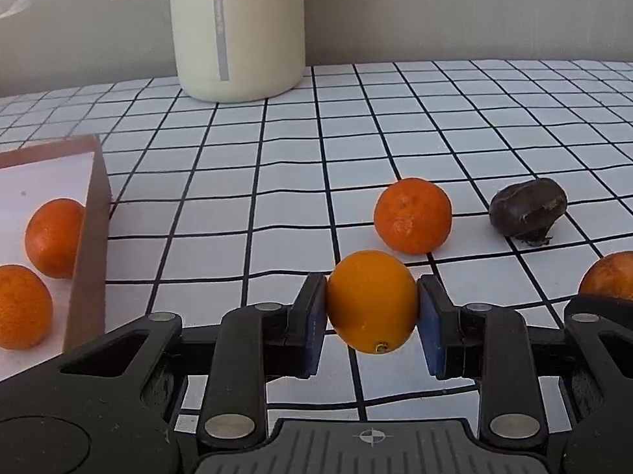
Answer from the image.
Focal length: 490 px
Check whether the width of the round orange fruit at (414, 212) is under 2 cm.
no
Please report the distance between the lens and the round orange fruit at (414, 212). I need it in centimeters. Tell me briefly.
Estimated at 23.4 cm.
